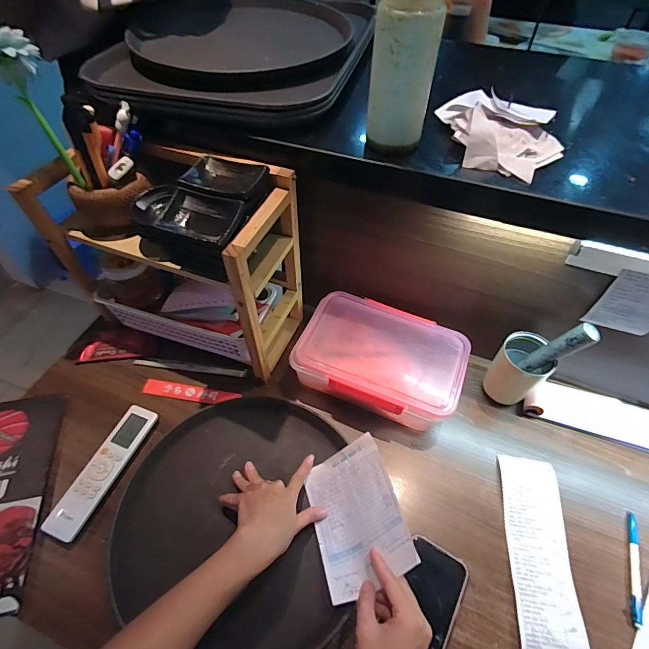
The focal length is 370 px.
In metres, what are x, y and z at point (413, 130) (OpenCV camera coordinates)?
(0.104, -0.226, 0.436)

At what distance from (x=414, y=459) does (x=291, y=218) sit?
16.07 inches

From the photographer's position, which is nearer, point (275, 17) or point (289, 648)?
point (289, 648)

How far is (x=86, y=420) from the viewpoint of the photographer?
0.606 metres

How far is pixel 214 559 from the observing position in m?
0.393

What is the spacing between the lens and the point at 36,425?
1.956ft

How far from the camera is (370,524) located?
18.78 inches

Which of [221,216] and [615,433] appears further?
[615,433]

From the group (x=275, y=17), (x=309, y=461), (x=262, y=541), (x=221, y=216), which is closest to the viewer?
(x=262, y=541)

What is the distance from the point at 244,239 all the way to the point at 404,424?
0.377 metres

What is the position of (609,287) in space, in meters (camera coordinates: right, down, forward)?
(0.373, -0.048, 0.490)

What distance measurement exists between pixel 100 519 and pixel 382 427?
1.418 feet

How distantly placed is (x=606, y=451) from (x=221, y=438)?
23.54 inches

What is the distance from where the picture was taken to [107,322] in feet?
2.363

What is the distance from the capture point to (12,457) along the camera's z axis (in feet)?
1.832

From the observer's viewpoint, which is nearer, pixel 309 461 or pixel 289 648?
pixel 289 648

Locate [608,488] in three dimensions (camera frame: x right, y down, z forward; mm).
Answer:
(423, 243, 558)

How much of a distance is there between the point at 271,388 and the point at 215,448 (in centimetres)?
13.0

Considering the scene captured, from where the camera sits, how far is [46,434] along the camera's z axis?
0.590m

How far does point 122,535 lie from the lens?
0.489 m

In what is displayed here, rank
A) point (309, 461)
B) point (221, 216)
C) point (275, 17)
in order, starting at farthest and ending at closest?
point (275, 17) > point (309, 461) > point (221, 216)

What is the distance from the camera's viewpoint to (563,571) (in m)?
0.493

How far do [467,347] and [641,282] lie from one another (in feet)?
0.761
